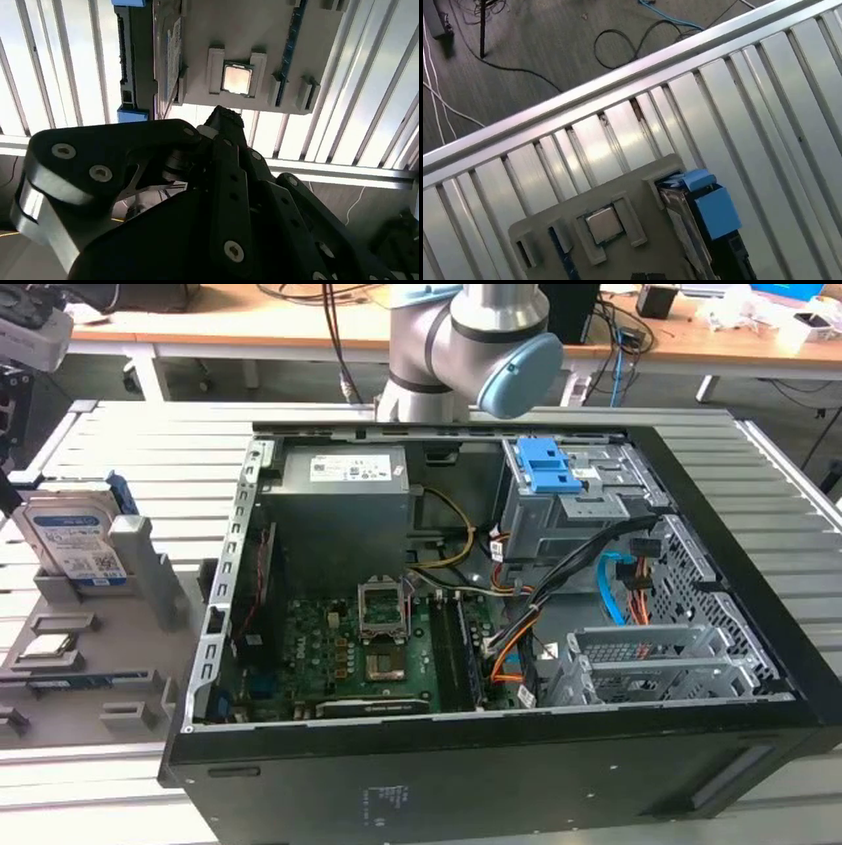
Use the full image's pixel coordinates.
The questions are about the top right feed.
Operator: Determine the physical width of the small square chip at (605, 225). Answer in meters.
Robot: 0.032 m
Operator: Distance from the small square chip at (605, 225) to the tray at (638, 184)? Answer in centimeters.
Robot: 5.7 cm
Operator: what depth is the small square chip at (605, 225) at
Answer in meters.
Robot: 0.317 m
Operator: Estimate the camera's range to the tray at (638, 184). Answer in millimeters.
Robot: 327 mm
